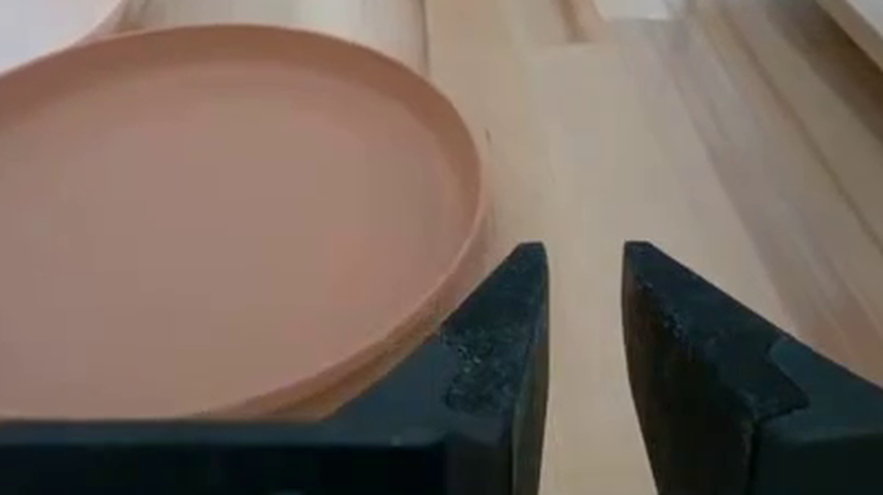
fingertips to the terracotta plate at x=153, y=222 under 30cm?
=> yes
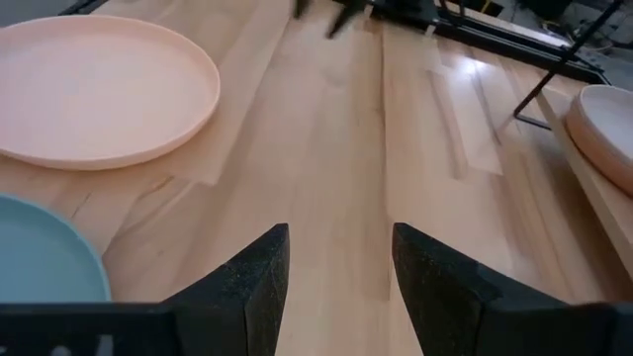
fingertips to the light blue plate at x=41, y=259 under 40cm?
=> yes
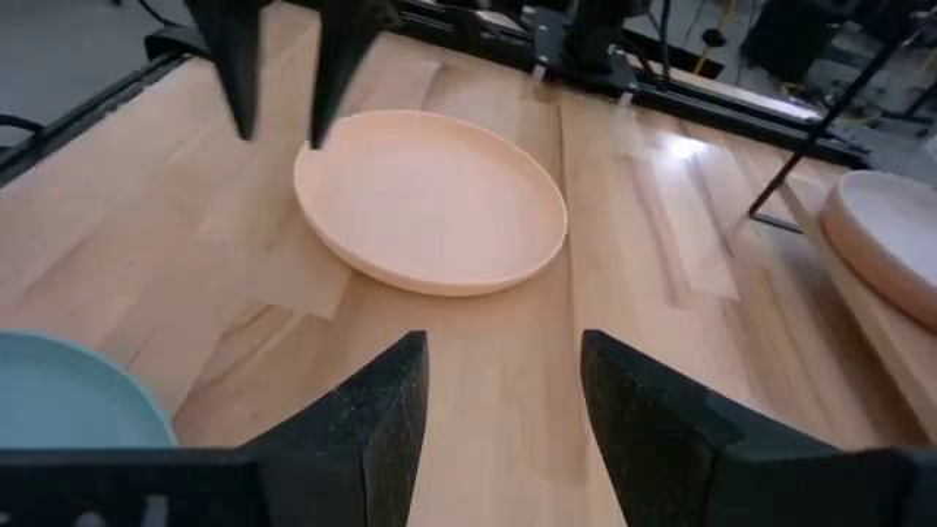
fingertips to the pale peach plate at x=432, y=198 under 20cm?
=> no
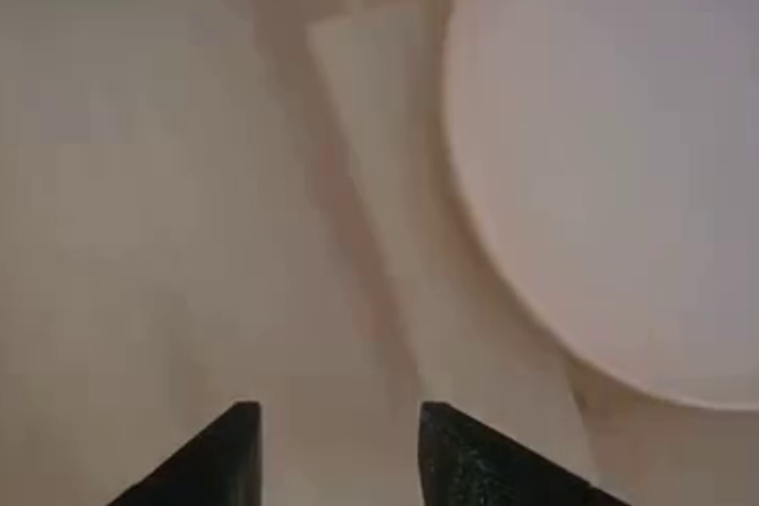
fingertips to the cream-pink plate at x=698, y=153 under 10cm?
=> no
